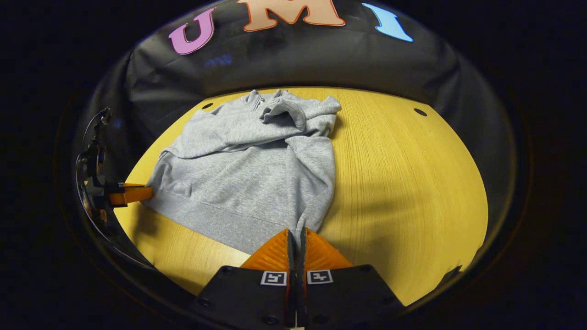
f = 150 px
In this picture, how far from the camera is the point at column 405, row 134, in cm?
27.2 centimeters.
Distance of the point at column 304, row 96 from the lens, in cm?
43.8 centimeters.
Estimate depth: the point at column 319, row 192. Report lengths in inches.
7.5 inches.
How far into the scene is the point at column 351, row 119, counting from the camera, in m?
0.322 meters.
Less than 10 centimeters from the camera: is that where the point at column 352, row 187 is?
No.
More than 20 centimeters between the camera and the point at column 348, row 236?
No.
